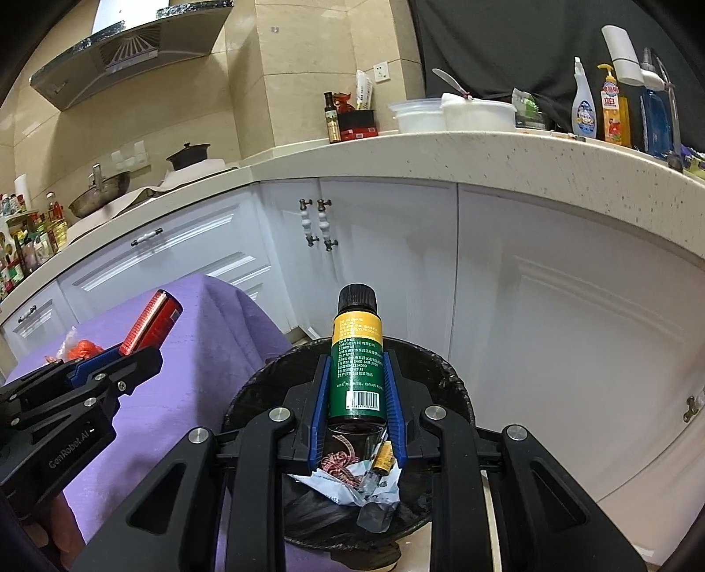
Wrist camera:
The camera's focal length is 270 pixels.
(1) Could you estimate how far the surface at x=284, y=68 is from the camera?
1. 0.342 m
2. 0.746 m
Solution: 2
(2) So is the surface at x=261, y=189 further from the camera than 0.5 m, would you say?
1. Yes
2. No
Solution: 1
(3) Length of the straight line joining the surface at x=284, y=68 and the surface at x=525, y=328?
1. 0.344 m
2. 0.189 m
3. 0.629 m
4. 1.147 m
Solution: 4
